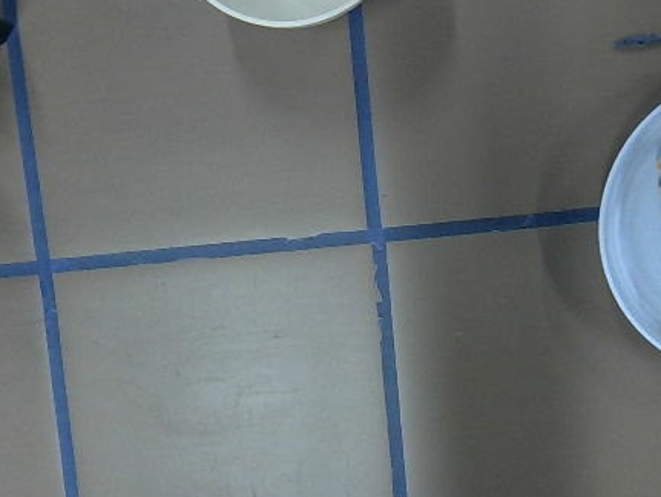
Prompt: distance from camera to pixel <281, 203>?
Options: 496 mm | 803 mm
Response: 496 mm

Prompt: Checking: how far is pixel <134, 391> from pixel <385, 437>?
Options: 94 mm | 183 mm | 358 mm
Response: 183 mm

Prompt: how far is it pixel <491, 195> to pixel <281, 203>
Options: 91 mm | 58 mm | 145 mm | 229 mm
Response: 145 mm

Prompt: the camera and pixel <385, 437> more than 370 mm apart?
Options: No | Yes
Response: Yes

